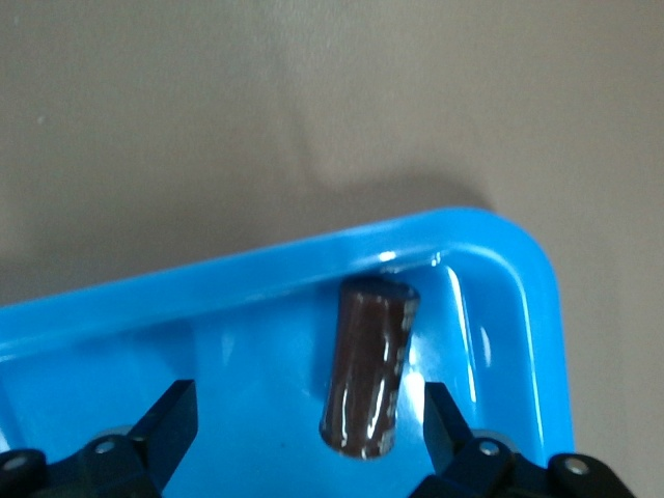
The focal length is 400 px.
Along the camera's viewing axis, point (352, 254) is 13 centimetres out.
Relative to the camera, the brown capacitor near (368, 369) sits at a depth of 14 centimetres.
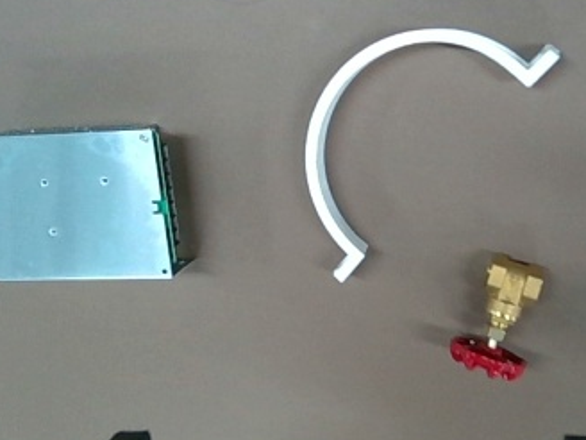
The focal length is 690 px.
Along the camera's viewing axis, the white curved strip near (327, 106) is 43 centimetres out.
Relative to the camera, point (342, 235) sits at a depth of 45 centimetres.
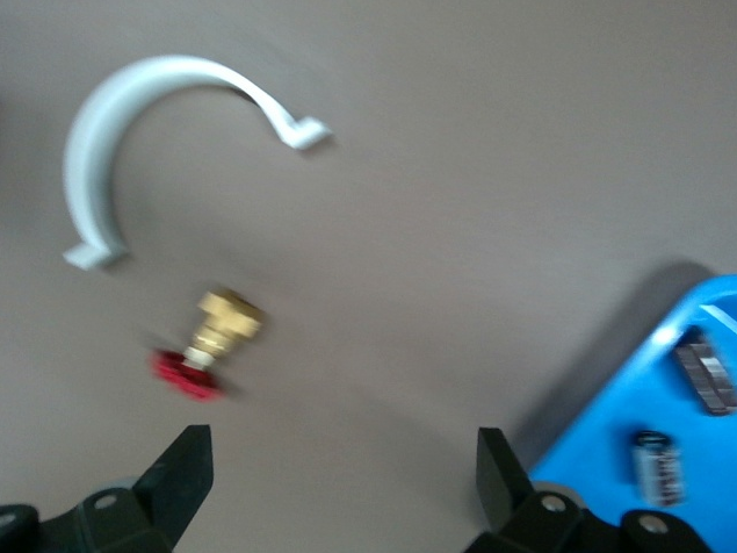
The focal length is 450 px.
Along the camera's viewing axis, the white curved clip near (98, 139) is 31 centimetres out.
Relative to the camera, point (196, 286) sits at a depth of 34 centimetres.
